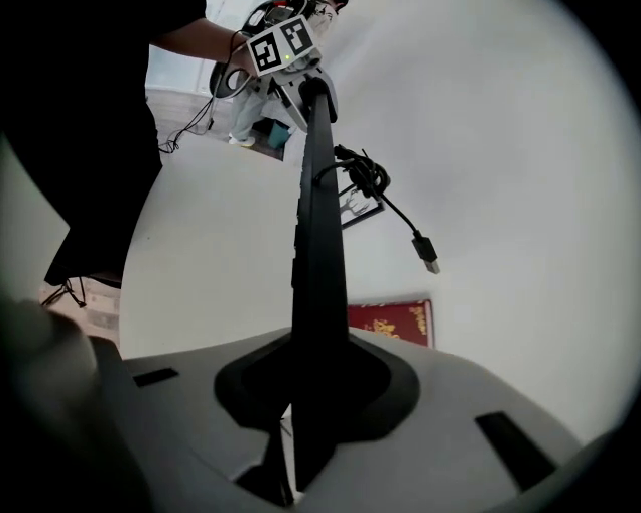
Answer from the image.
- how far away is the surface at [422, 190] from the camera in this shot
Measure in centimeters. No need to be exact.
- 33 cm
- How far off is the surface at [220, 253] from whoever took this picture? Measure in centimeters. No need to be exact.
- 31 cm
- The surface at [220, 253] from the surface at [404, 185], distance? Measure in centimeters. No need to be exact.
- 50 cm
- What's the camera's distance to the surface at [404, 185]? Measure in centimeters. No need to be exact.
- 37 cm
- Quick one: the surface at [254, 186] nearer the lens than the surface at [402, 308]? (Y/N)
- N
